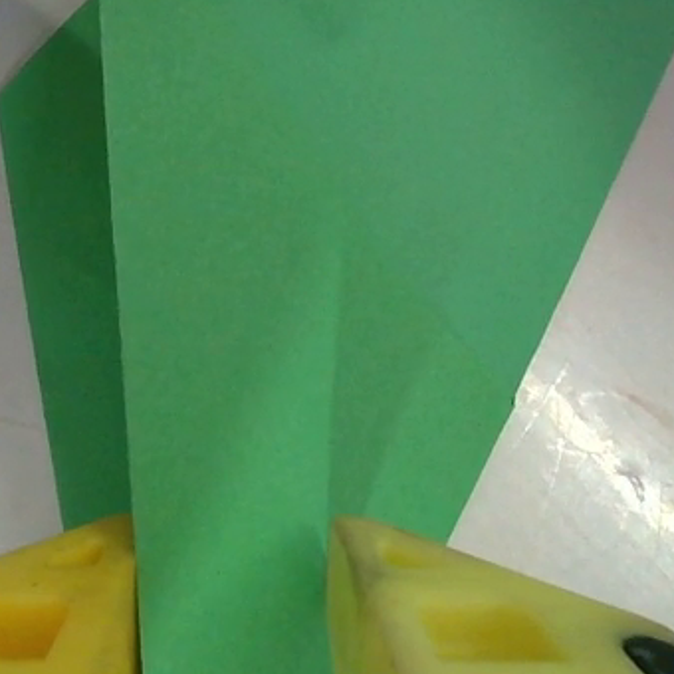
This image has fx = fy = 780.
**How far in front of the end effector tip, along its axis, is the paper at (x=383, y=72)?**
0.057 m

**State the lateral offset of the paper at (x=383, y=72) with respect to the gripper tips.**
Right: 0.022 m

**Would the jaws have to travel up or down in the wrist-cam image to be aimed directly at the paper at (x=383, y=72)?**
Up

